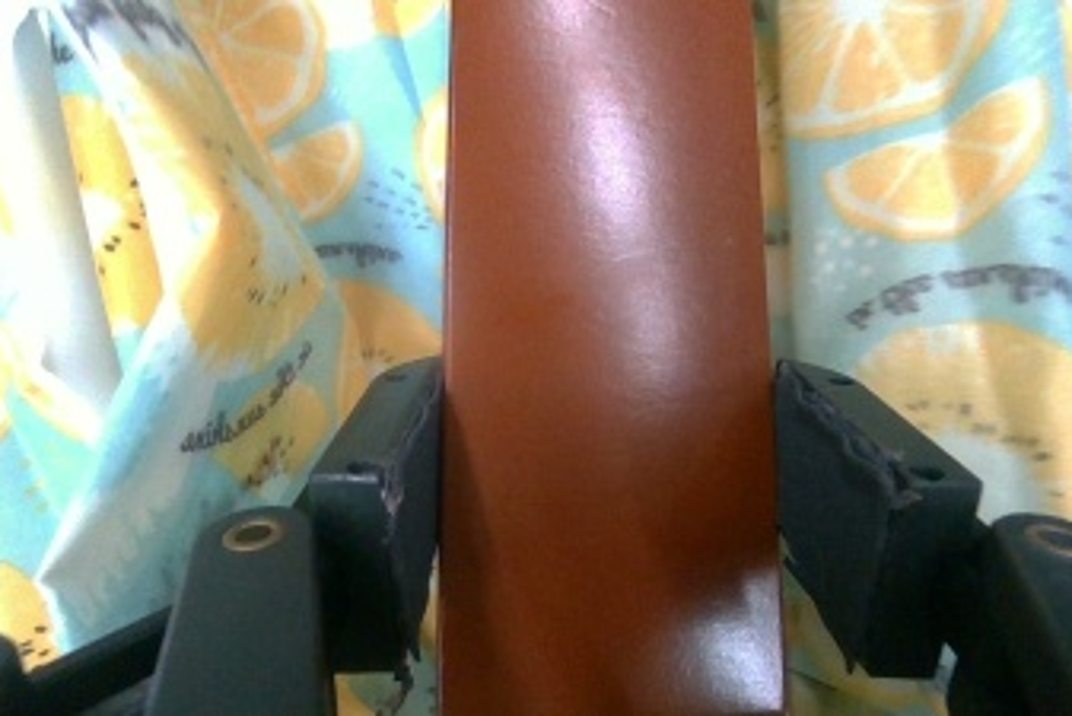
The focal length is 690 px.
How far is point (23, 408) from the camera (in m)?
0.135
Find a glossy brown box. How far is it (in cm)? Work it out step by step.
Pixel: (609, 622)
Opposite edges: (446, 370), (768, 370)
Apparent size = 768 - 446 = 322 px
Real size ≈ 4.1 cm
Distance = focal length × real size / apparent size = 690 × 4.1 / 322 = 8.8 cm
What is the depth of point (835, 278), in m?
0.120
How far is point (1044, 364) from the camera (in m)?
0.099
